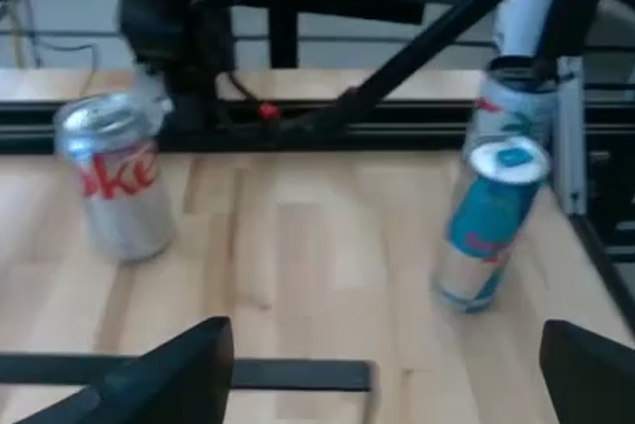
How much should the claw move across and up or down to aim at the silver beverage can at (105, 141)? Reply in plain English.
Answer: You'd go 6.7in left and 0.2in up.
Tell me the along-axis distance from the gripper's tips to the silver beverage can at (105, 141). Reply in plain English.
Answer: Around 10.2in forward.
